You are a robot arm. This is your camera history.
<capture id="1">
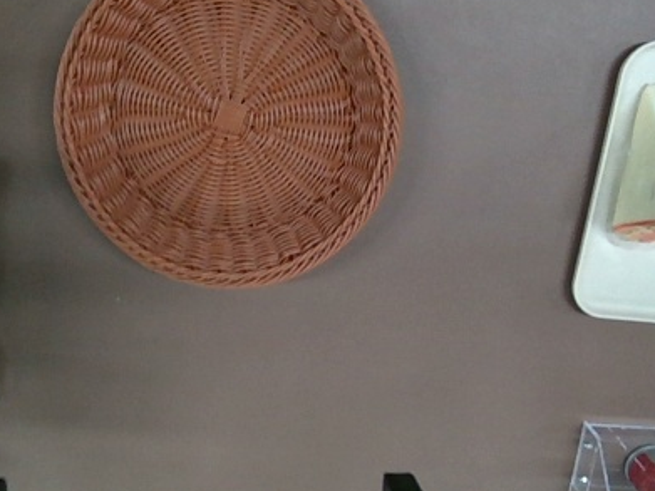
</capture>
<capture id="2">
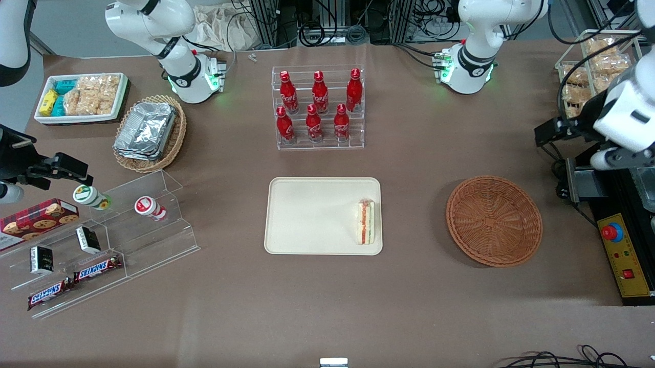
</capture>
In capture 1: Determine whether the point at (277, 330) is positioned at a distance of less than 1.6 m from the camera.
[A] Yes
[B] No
A
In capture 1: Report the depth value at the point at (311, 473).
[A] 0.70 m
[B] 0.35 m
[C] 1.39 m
A
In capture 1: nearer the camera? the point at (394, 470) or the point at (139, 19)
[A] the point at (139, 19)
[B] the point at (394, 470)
A
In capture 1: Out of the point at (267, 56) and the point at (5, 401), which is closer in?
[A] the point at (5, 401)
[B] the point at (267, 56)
B
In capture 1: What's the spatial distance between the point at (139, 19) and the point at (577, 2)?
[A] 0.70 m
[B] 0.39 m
B
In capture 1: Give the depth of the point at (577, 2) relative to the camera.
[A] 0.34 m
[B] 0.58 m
B
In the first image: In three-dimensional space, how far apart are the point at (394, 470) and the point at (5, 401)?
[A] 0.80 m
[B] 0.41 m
B
